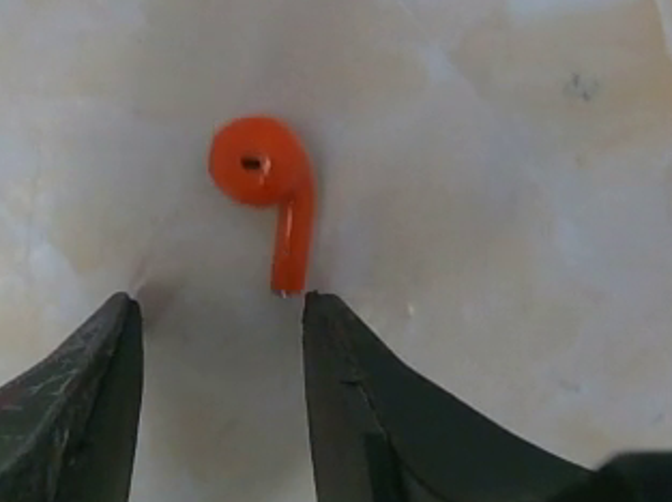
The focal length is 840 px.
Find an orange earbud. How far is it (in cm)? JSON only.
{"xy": [260, 166], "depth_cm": 14.8}
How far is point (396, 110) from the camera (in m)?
0.150
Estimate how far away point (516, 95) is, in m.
0.151
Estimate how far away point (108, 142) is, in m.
0.147
